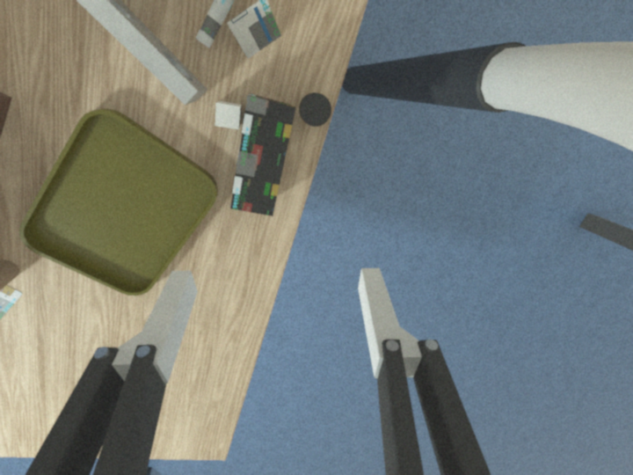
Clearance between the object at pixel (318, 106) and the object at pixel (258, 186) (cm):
1.2
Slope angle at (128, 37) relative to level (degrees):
0
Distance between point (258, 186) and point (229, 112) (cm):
9.6
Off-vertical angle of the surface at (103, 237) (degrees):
90
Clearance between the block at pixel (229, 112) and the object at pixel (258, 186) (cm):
0.5
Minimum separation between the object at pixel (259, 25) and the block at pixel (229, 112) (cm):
5.5
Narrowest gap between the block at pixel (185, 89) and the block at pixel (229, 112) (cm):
1.9
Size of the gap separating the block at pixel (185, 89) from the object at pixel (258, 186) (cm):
5.2
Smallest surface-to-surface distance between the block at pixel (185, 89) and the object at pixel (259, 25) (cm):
6.4
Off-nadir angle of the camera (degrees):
27
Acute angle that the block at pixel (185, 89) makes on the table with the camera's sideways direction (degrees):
48
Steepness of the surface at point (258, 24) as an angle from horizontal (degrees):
49
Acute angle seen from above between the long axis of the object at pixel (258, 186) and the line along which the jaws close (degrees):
76
